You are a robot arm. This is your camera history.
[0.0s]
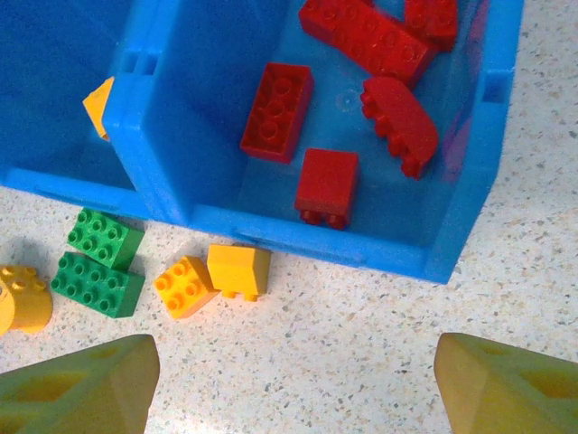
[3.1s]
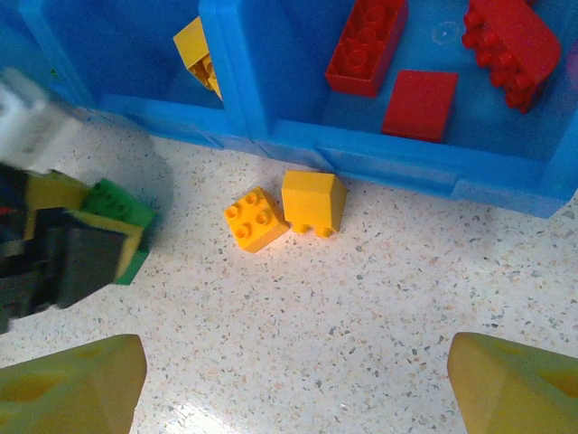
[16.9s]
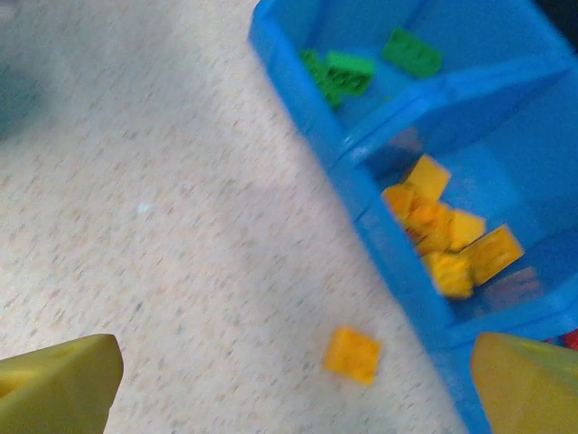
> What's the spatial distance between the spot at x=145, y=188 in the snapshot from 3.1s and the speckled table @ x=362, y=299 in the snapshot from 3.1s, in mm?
Roughly 203 mm in a straight line.
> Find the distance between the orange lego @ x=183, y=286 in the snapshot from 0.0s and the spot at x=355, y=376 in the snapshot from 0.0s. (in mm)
Estimated: 126 mm.
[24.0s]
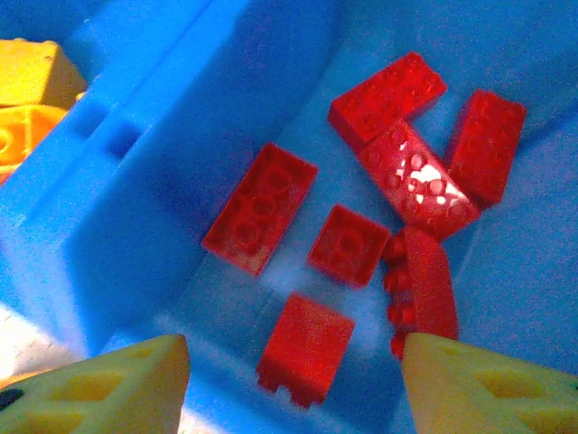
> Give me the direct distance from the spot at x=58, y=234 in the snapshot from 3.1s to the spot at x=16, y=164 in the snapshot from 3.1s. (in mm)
About 40 mm apart.
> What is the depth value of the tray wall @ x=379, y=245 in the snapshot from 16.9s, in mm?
It's roughly 255 mm from the lens.
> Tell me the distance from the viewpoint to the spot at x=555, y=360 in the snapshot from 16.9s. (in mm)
Roughly 73 mm from the viewpoint.
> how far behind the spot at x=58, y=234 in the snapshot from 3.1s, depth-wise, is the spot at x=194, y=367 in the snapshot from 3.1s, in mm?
By about 52 mm.
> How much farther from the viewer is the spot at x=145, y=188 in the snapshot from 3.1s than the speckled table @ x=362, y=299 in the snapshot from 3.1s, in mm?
The spot at x=145, y=188 in the snapshot from 3.1s is 89 mm farther back.
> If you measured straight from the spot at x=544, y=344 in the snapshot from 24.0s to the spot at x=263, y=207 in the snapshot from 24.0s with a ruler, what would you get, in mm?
The distance is about 125 mm.
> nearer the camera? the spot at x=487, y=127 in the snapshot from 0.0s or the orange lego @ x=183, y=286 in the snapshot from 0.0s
That would be the spot at x=487, y=127 in the snapshot from 0.0s.
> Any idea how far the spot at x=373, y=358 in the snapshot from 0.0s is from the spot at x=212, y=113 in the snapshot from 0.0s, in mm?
roughly 177 mm
